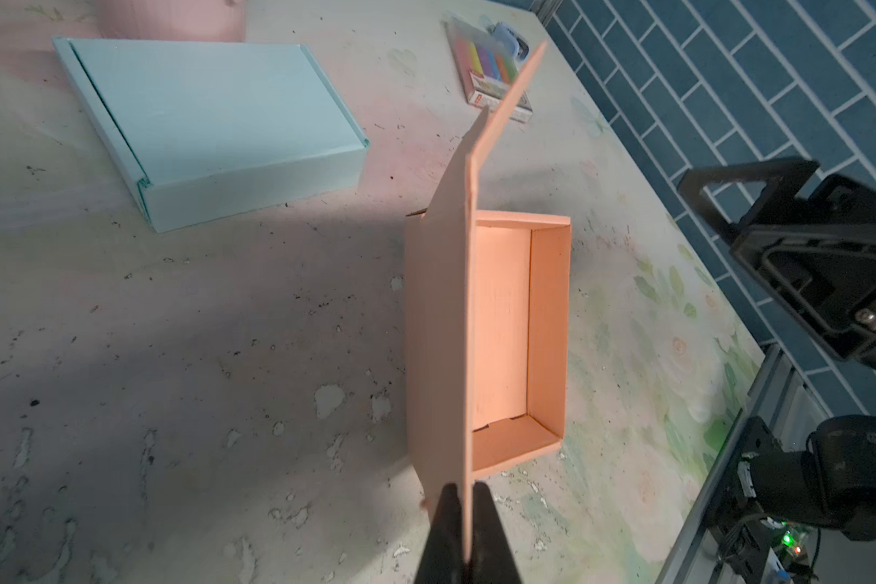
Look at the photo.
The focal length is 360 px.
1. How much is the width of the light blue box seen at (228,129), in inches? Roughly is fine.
6 inches
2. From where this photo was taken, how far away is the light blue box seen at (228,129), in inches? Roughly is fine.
10 inches
